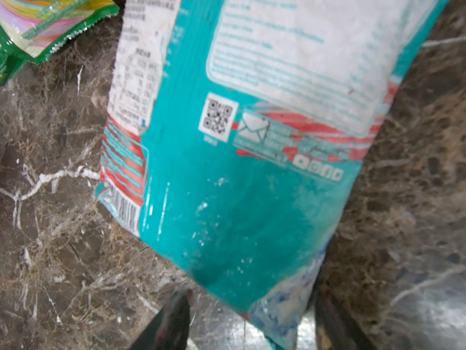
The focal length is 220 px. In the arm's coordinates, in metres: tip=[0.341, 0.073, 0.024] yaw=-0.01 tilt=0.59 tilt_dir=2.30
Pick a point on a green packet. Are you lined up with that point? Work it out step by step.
Green packet: at (21, 15)
Going straight down, the gripper lands at: (249, 300)
Gap right in the picture ≈ -0.133 m
Gap up in the picture ≈ 0.133 m
Picture right, in the arm's axes = (cos(yaw), sin(yaw)) = (cos(-0.01), sin(-0.01)) = (1.000, -0.010)
Picture up, in the arm's axes = (-sin(yaw), cos(yaw)) = (0.010, 1.000)
Move = gap right × picture right + gap up × picture up = -0.133 × (1.000, -0.010) + 0.133 × (0.010, 1.000) = (-0.132, 0.134) m
Target = tip + move = (0.341, 0.073) + (-0.132, 0.134) = (0.209, 0.207) m
Distance to move = √((-0.132)² + 0.134²) = 0.188 m
Lined up (within 0.02 m)? 0.188 ≥ 0.02, so no
